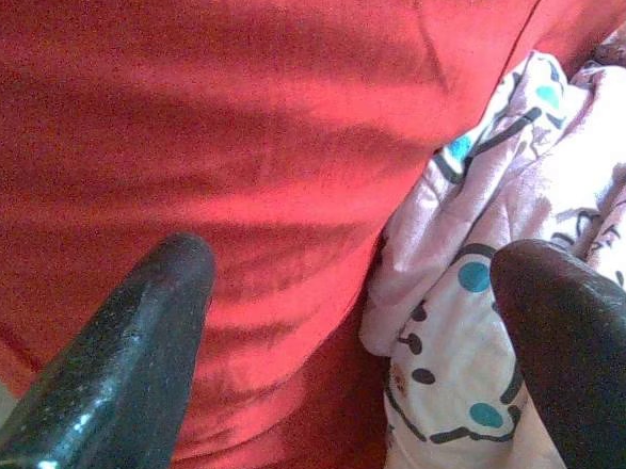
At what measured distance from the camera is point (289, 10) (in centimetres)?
11.1

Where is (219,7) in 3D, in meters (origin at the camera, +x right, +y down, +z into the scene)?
(-0.023, -0.054, 0.104)

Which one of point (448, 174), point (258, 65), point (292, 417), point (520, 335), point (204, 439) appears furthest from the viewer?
point (292, 417)

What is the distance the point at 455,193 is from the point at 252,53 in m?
0.301

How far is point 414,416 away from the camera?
0.438 meters

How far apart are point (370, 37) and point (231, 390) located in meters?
0.230

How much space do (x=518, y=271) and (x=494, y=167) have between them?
311 millimetres

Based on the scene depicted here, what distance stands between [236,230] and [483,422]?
0.349 m

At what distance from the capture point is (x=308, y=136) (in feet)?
0.476

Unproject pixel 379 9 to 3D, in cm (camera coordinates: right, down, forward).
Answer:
(1.9, -6.6, 12.5)

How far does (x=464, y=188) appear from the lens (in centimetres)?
38.1

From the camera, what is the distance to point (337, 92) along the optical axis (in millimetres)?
139

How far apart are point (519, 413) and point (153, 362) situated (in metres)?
0.390

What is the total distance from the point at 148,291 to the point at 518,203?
1.182 feet

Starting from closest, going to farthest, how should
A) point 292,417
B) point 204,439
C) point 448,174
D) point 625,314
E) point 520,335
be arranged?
point 625,314 < point 520,335 < point 204,439 < point 448,174 < point 292,417

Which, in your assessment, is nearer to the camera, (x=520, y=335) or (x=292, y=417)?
(x=520, y=335)

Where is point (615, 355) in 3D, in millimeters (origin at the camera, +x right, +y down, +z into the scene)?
(45, 18, 63)

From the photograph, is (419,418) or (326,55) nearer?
(326,55)

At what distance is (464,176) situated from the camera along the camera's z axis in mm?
383

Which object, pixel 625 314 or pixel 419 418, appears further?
pixel 419 418

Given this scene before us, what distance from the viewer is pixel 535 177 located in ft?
1.209

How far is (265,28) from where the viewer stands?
0.112m

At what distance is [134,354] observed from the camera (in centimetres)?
6.2
